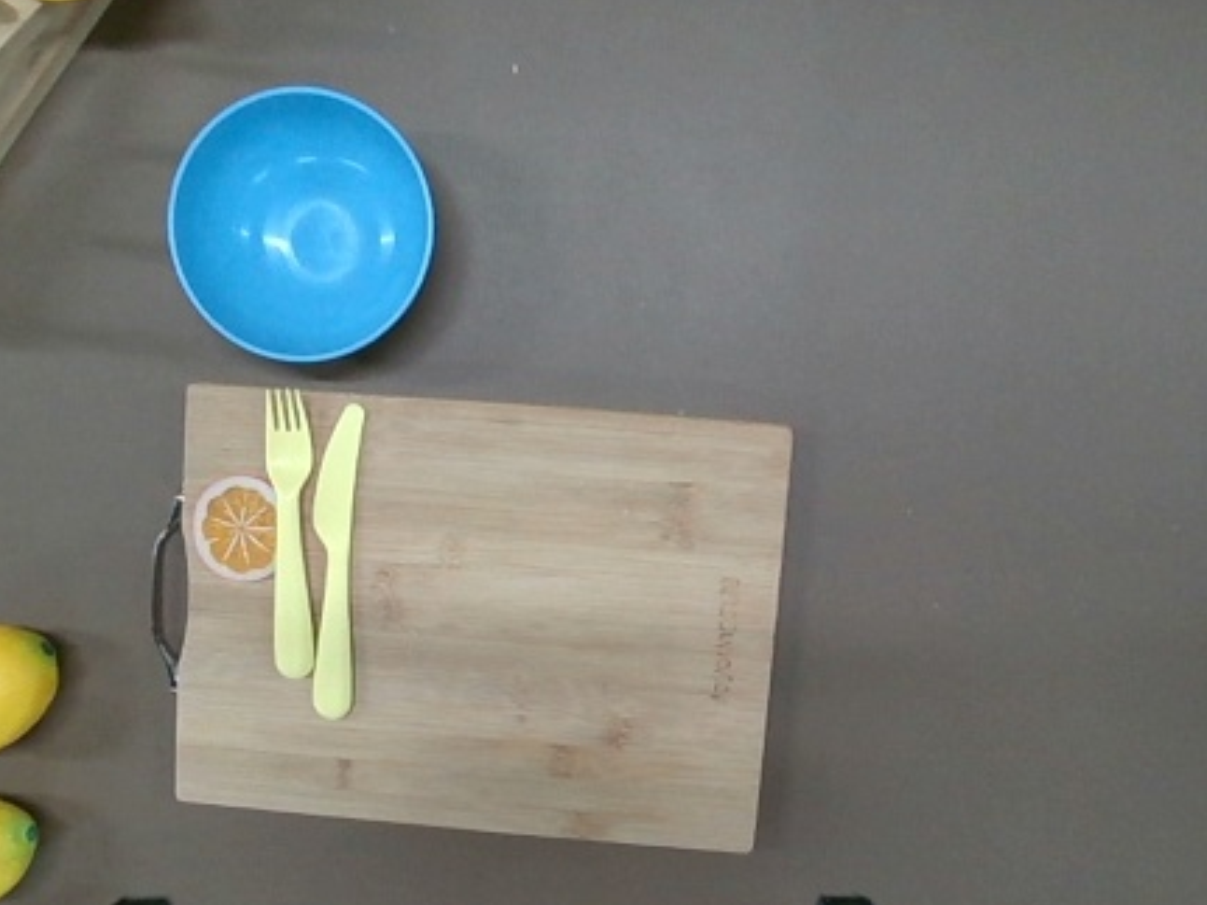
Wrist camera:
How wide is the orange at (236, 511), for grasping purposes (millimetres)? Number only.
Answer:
46
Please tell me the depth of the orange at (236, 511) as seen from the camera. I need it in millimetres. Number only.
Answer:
592
